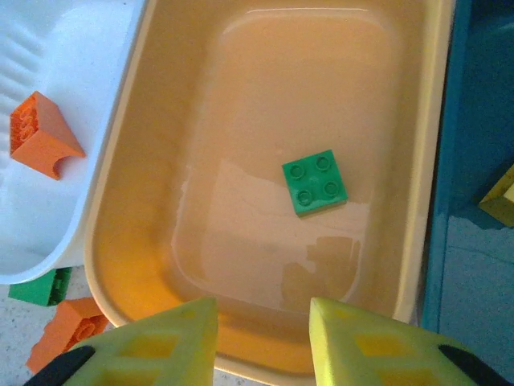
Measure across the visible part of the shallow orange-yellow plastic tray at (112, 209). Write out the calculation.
True size: about 16.4 cm
Opposite edges: (106, 160), (429, 201)
Apparent size = sqrt((429 - 106)^2 + (201 - 160)^2) = 326 px
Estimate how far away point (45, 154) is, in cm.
24.4
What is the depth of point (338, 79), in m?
0.21
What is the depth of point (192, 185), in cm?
22.7
